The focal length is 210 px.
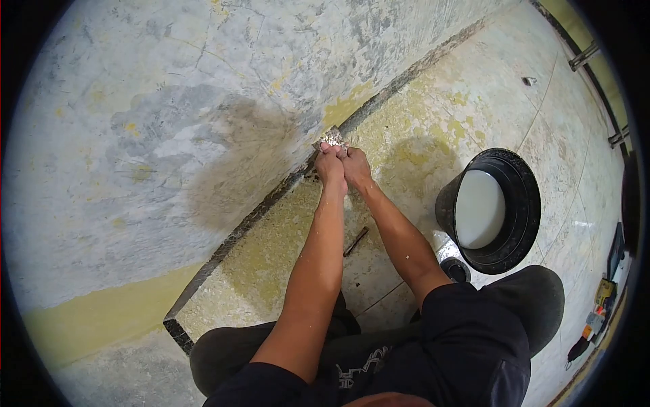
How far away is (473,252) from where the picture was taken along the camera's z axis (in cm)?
37.2

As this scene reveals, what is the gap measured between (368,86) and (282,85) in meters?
0.243

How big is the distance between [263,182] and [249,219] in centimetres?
17.4

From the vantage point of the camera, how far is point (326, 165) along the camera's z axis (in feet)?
1.376

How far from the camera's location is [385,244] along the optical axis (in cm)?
42.0

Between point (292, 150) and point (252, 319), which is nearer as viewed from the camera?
point (292, 150)

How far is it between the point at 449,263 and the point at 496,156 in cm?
33.2

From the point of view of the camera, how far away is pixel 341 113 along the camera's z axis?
1.395ft

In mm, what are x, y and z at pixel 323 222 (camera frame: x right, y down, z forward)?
(5, 33, 376)

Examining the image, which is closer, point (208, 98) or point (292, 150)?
point (208, 98)

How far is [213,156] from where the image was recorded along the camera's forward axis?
0.836 ft

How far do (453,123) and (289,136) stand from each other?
1.598 feet

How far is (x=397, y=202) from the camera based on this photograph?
0.543m

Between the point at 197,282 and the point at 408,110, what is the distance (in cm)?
94.3

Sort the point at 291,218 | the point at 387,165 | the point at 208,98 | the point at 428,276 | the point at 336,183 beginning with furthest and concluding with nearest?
the point at 291,218, the point at 387,165, the point at 336,183, the point at 428,276, the point at 208,98

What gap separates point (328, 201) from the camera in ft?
1.292

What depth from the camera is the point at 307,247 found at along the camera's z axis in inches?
14.19

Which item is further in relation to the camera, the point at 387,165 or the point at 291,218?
the point at 291,218

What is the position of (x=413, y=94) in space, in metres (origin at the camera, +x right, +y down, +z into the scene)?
(0.280, -0.330, 0.520)

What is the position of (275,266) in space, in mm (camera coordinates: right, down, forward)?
(-144, 197, 627)

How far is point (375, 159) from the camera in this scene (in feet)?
1.818

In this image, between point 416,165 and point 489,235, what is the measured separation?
10.97 inches

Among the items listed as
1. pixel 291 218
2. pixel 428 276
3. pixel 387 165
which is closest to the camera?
pixel 428 276
